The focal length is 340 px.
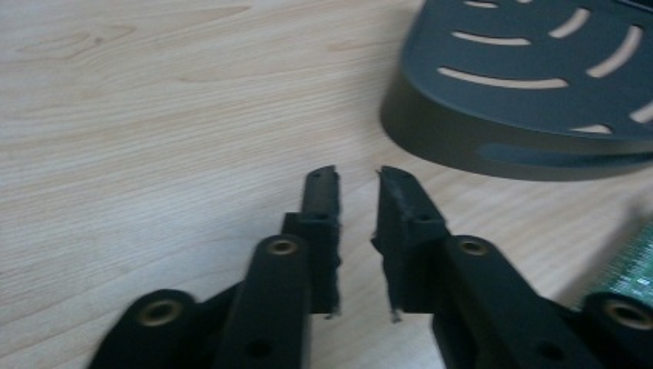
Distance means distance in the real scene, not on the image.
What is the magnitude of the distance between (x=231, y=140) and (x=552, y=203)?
0.17 m

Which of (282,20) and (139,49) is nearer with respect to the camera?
(139,49)

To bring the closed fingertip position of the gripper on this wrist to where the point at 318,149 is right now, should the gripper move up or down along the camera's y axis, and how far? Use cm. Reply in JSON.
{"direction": "up", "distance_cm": 2.6}

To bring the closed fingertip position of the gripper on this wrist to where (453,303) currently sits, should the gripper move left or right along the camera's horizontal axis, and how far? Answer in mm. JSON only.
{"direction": "right", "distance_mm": 16}

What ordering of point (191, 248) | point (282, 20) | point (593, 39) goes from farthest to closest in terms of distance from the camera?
1. point (593, 39)
2. point (282, 20)
3. point (191, 248)

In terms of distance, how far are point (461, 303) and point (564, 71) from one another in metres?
0.23

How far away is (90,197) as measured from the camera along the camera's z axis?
0.494ft

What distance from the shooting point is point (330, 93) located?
7.65 inches

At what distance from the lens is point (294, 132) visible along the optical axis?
0.585 feet

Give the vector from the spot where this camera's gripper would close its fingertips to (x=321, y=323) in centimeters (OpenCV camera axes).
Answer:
(-1.2, 4.9, 2.1)

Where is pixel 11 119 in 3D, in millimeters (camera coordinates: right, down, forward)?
(-157, -33, 166)

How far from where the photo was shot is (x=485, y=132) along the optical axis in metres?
0.15

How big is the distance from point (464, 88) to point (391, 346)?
0.15 metres

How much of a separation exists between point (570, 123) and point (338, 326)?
7.17 inches

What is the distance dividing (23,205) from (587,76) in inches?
12.88

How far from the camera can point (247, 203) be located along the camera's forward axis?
0.511ft

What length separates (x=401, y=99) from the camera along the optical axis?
0.531 ft

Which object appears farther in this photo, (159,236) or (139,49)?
(139,49)

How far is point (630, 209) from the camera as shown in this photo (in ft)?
0.58

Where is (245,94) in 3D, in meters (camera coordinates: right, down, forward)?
(-0.045, -0.051, 0.187)

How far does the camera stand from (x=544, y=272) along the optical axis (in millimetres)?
154

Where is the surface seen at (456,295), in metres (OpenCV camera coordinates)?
(0.026, 0.022, 0.066)

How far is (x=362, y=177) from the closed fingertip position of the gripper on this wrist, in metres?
0.06

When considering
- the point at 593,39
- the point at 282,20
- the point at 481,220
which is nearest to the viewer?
the point at 481,220

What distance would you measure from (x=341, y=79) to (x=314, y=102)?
0.03 metres

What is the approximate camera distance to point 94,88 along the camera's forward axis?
0.18m

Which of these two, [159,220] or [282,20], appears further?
[282,20]
